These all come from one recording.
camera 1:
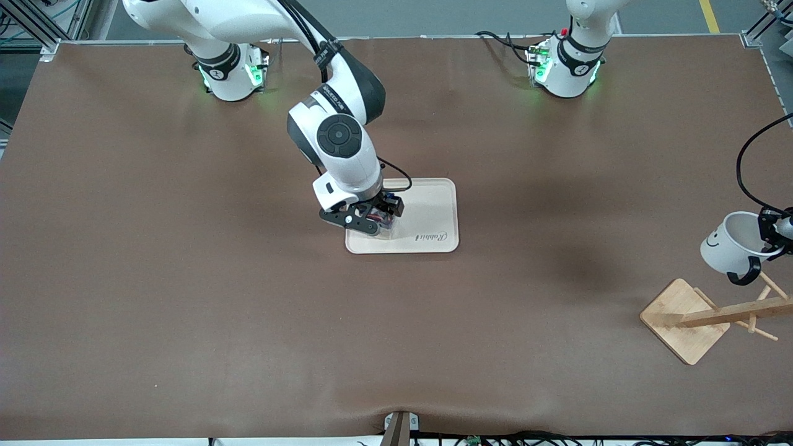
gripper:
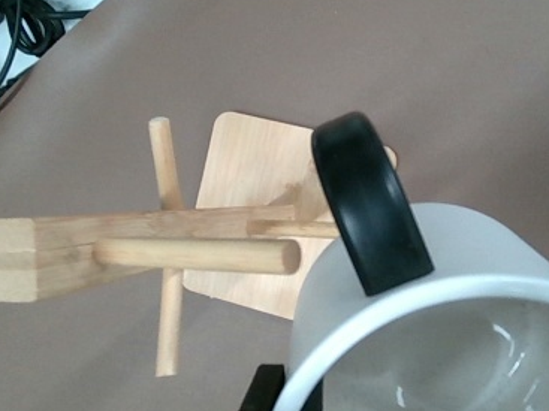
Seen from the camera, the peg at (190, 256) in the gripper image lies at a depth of 18.2 cm.
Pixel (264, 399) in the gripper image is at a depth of 14.1 cm.
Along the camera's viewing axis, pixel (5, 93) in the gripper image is 58.2 cm out.
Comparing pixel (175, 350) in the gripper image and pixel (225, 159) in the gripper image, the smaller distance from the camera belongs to pixel (175, 350) in the gripper image.
